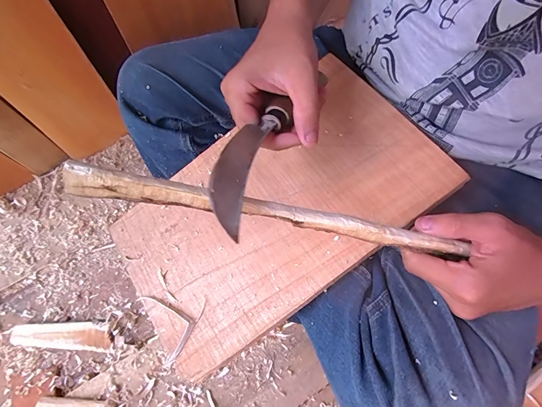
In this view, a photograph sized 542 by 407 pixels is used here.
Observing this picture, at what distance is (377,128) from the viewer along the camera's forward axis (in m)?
0.32

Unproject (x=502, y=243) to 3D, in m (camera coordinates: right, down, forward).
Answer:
(0.165, 0.028, 0.227)

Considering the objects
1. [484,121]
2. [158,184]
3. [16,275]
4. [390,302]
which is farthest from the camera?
[16,275]

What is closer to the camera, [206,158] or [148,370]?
[206,158]

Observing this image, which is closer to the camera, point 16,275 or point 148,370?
point 148,370

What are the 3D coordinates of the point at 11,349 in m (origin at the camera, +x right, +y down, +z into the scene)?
(-0.369, 0.208, 0.453)

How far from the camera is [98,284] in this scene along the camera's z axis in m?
0.49

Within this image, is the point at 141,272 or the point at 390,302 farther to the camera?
the point at 141,272

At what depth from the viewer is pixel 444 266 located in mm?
239

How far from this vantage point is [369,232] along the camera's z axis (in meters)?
0.23

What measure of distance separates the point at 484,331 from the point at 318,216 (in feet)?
0.59

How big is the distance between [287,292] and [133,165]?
0.39 m

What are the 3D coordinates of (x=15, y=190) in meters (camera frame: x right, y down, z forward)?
(-0.433, -0.022, 0.538)

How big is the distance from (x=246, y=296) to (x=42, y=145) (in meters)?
0.42

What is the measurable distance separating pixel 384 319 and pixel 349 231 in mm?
89

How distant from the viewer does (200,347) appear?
11.86 inches

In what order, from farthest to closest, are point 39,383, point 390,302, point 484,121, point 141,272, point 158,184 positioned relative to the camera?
point 39,383 > point 141,272 > point 484,121 > point 390,302 > point 158,184

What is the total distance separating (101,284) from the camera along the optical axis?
48.6 cm

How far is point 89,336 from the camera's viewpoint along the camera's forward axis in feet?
1.46

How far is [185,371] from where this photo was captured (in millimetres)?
299

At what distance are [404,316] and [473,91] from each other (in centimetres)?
19.5

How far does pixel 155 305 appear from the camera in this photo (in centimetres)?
32.5

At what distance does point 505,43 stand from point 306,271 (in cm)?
23.5
